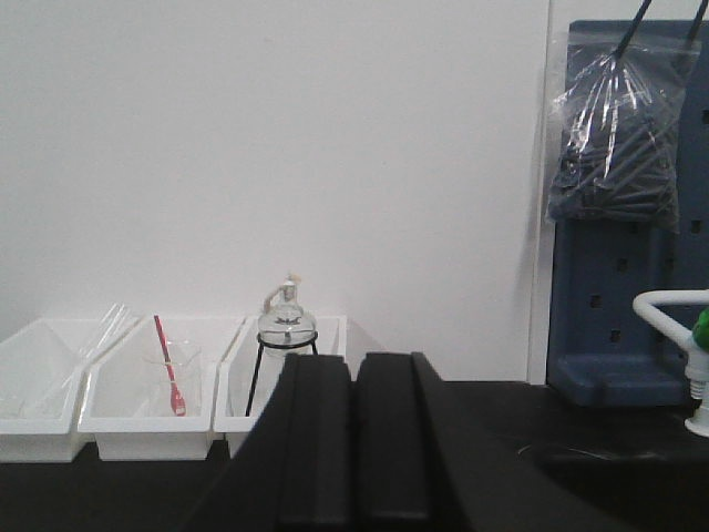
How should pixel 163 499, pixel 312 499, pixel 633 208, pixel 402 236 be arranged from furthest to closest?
pixel 402 236 > pixel 633 208 > pixel 163 499 > pixel 312 499

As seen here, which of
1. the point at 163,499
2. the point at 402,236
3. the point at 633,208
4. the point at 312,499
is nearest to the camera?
the point at 312,499

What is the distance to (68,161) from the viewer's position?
79.2cm

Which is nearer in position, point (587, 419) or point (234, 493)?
point (234, 493)

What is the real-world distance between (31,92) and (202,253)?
323 millimetres

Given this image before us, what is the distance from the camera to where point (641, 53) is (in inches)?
29.61

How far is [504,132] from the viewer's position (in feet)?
2.61

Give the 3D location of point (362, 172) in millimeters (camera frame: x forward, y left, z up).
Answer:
(804, -14, 110)

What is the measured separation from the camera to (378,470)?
0.08 meters

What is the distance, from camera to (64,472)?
2.102 feet

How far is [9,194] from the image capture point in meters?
0.80

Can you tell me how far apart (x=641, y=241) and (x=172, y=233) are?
691 millimetres

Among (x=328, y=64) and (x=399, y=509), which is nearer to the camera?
(x=399, y=509)

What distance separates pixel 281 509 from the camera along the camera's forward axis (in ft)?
0.23

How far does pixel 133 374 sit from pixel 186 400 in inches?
3.18

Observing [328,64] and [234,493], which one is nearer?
[234,493]

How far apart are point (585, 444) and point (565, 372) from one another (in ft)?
0.41

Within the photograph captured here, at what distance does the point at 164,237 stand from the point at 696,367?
701mm

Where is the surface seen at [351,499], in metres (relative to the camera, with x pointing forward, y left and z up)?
(0.074, 0.000, -0.034)

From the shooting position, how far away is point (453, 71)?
2.557ft

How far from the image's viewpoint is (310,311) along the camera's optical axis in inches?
33.43

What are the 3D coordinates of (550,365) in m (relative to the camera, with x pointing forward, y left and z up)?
(0.846, -0.303, -0.182)

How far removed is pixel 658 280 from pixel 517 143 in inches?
11.57
